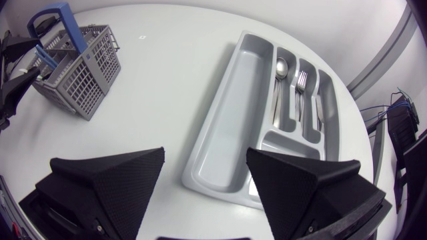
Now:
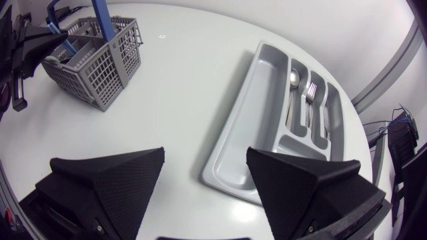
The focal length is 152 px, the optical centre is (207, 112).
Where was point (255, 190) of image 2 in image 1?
[240, 192]
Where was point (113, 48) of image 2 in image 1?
[87, 59]
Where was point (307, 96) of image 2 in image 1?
[297, 85]
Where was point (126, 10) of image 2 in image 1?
[106, 14]
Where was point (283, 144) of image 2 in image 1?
[271, 140]
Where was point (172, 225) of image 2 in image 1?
[159, 228]
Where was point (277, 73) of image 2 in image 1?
[263, 63]
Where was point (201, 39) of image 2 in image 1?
[181, 35]
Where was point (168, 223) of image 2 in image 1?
[155, 226]
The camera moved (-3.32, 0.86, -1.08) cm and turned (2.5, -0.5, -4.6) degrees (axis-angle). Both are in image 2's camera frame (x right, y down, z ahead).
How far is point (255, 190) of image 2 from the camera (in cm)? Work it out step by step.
Match in image 1: (240, 192)
Lens distortion: too large to triangulate
Depth by eye ~ 18.6 cm
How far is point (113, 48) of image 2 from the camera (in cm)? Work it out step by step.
Match in image 1: (87, 59)
Lens distortion: too large to triangulate
Depth by eye ~ 18.9 cm
